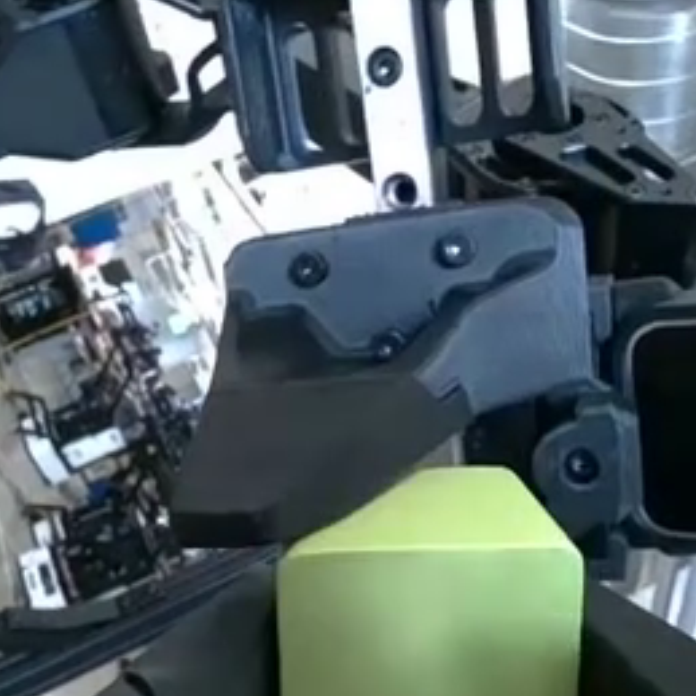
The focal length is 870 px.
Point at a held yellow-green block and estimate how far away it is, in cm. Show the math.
Position in the image: (431, 638)
Edges: (277, 650), (578, 640)
Span in the image = sqrt((578 - 277)**2 + (650 - 640)**2) = 301 px
Actual span ~ 3.0 cm
Distance = focal length * actual span / span in the image = 870 * 3.0 / 301 = 8.7 cm
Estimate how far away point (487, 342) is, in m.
0.159
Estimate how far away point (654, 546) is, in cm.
20.5
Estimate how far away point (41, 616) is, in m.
0.597
